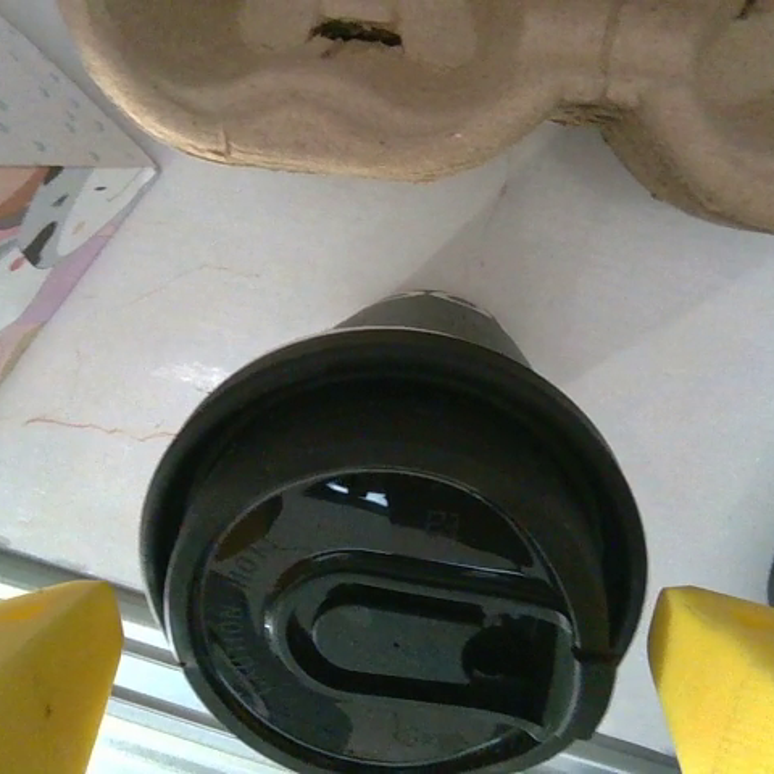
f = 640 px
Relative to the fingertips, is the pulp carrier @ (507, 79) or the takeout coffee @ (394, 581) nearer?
the takeout coffee

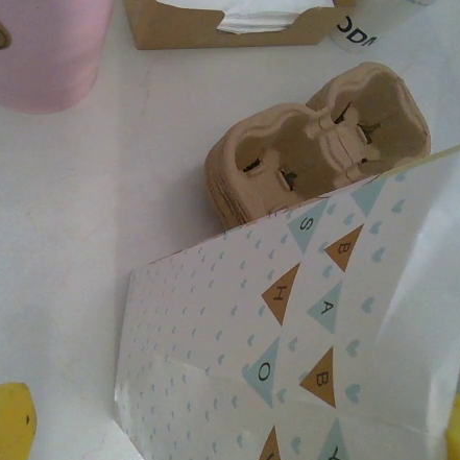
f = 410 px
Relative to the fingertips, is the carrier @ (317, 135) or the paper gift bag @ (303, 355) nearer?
the paper gift bag

